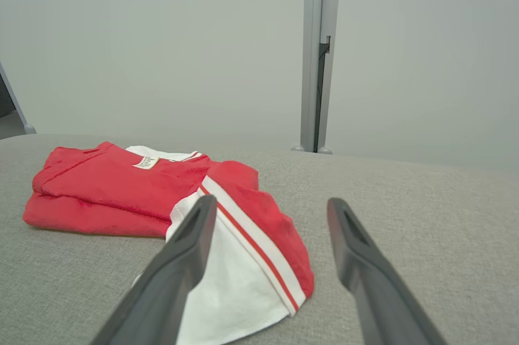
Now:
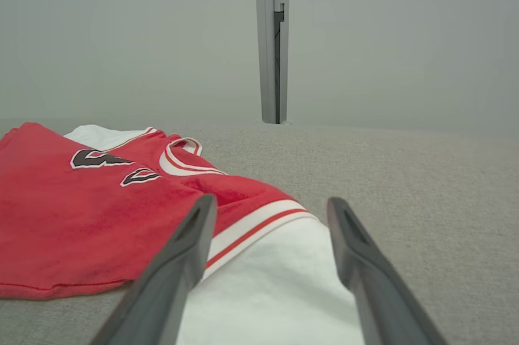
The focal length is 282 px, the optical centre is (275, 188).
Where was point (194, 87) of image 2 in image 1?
[237, 112]
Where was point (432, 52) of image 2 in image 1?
[479, 86]
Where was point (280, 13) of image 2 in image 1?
[325, 45]
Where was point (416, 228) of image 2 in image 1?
[476, 277]
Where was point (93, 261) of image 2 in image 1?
hidden
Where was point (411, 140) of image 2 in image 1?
[462, 178]
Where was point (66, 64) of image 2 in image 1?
[120, 86]
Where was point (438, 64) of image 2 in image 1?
[485, 99]
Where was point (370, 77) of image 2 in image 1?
[412, 109]
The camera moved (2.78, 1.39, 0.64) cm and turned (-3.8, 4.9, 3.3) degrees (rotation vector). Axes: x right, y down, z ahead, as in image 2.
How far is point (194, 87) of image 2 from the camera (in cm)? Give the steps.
Match in image 1: (237, 112)
Lens distortion: small
Without the rotation = (237, 112) rotated by (3.8, -4.9, -3.3) degrees = (206, 93)
Shift in x = 206 - 194 = 12 px
Pixels from centre = 206 - 275 = -69 px
Depth = (focal length * move right - pixels from centre * move ahead) / shift = (282 * 2.78 - (-69) * 0.64) / 12 = (783.96 - (-44.16)) / 12 = 828.12 / 12 = 69.0 cm
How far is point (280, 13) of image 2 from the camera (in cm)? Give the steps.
Match in image 1: (325, 45)
Lens distortion: small
Without the rotation = (325, 45) rotated by (3.8, -4.9, -3.3) degrees = (293, 20)
Shift in x = 293 - 280 = 13 px
Pixels from centre = 293 - 275 = 18 px
Depth = (focal length * move right - pixels from centre * move ahead) / shift = (282 * 2.78 - 18 * 0.64) / 13 = (783.96 - 11.52) / 13 = 772.44 / 13 = 59.4 cm
